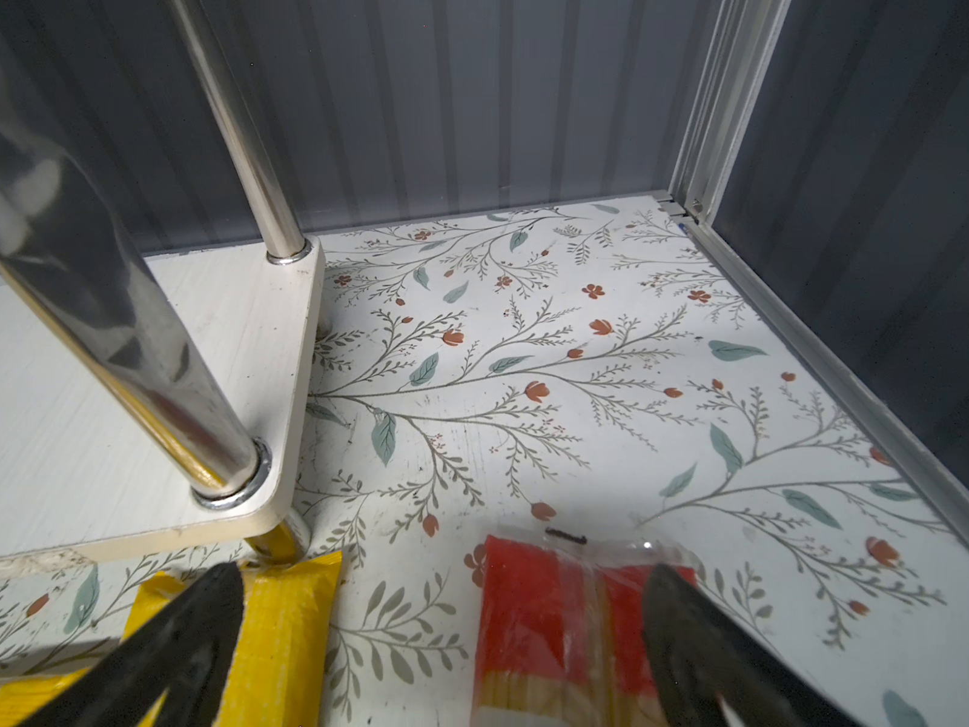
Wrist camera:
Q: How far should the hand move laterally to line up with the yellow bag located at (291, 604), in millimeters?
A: Left 61 millimeters.
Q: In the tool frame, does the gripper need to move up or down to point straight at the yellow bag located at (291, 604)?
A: Down.
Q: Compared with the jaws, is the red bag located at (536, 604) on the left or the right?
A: Right.
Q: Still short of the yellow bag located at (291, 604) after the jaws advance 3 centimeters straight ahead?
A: Yes.
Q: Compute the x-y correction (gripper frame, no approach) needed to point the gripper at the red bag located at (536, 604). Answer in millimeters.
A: Right 38 millimeters and down 65 millimeters.
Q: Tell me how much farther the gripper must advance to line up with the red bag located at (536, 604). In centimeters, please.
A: Approximately 3.8 centimeters.
